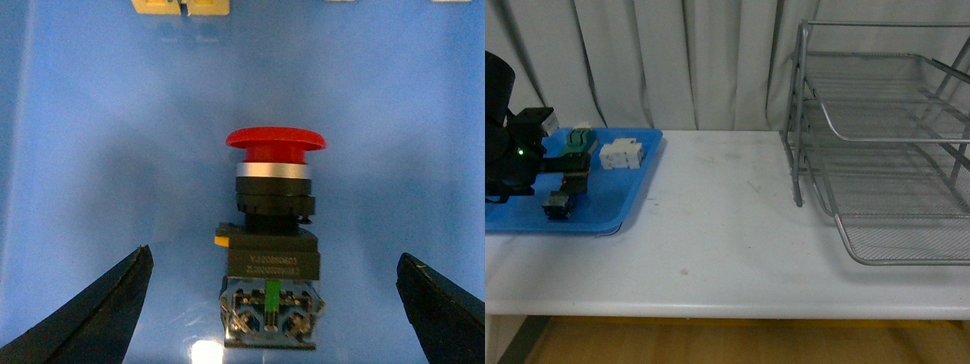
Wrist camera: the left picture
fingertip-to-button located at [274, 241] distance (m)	0.005
